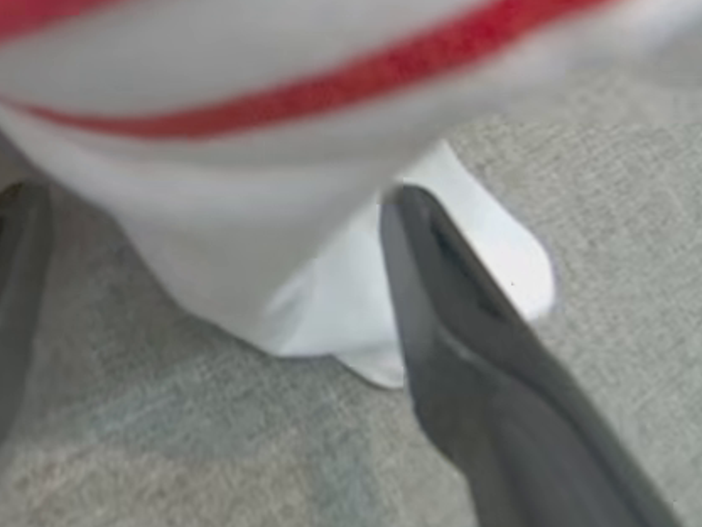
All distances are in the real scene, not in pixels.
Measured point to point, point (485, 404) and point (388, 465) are 6 centimeters apart.
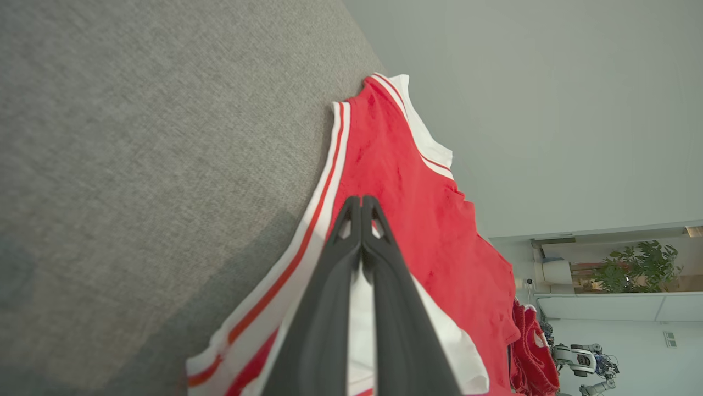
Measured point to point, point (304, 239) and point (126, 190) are 7 centimeters apart.
